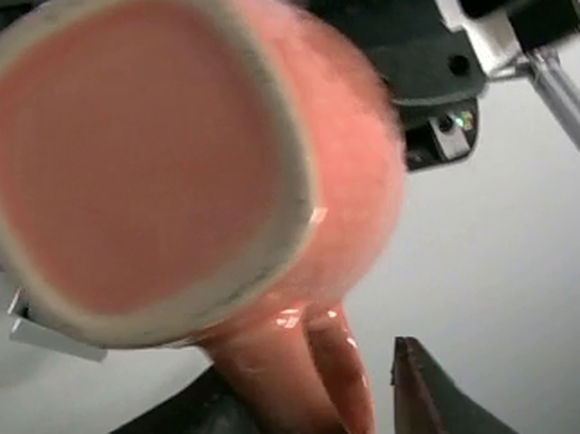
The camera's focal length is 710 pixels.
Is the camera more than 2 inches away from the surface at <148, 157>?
Yes.
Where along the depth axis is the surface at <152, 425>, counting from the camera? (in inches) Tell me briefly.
Estimated at 3.7 inches.
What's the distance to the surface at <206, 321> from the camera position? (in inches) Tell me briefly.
Close to 3.6 inches.
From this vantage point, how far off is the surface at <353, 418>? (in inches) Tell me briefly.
About 5.2 inches.
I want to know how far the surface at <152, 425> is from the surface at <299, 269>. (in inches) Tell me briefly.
Straight line: 1.1 inches.
